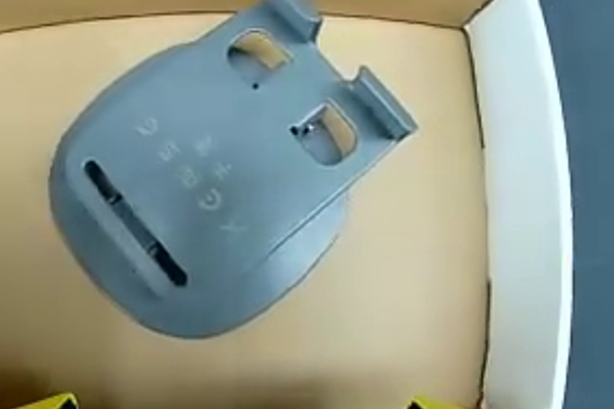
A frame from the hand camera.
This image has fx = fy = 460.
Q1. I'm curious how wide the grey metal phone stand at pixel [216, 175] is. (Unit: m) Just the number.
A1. 0.089

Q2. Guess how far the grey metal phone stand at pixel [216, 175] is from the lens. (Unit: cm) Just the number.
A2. 11.6

